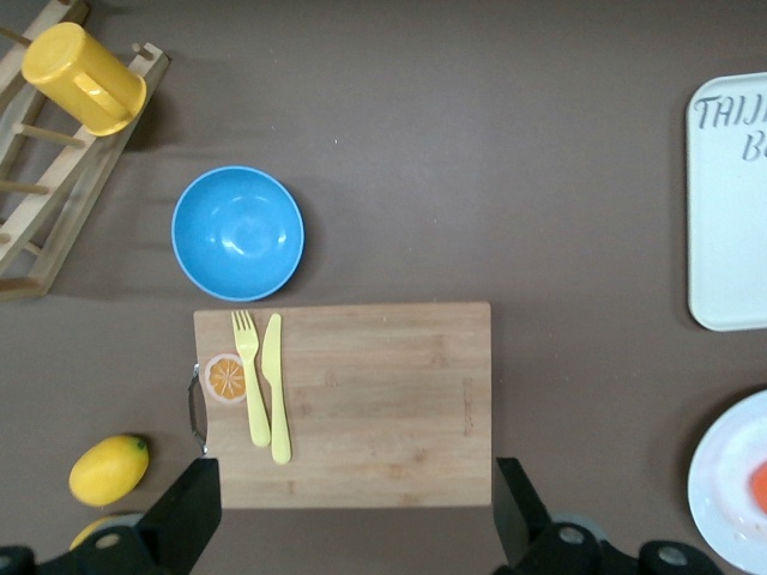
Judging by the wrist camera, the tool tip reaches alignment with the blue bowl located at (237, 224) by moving up.
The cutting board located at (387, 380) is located 35 cm from the end effector's fingertips.
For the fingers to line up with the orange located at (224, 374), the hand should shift 17 cm to the left.
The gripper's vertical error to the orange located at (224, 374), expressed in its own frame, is 6 cm down.
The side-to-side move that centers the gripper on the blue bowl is 15 cm to the left.
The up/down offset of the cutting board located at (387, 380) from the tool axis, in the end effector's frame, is 7 cm down.
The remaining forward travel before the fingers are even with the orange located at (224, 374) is 35 cm.
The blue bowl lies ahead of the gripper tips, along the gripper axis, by 35 cm.
